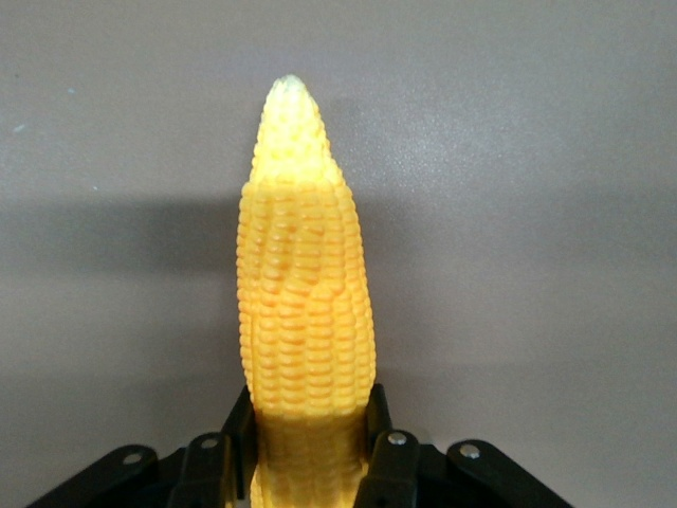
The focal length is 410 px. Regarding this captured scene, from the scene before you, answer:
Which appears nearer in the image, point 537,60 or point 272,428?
point 272,428

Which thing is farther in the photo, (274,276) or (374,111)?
(374,111)

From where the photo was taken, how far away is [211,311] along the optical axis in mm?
165

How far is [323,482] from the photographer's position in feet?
0.425

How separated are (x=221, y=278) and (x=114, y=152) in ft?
0.205

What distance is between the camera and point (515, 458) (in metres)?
0.177

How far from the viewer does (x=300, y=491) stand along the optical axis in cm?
12.9

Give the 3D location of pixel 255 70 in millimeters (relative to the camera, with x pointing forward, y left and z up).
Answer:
(151, 32, 69)

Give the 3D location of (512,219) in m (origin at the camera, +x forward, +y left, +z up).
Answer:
(0.161, -0.068, 0.014)

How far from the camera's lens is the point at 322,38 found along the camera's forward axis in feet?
0.491

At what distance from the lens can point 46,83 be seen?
0.151 m

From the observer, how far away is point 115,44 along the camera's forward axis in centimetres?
14.9

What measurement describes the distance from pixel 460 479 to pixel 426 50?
14.1cm

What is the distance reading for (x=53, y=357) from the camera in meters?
0.167

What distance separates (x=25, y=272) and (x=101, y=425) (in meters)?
0.071

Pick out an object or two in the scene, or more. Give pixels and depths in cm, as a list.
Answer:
- corn [305, 307]: 12.4 cm

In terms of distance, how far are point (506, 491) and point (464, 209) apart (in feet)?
0.326
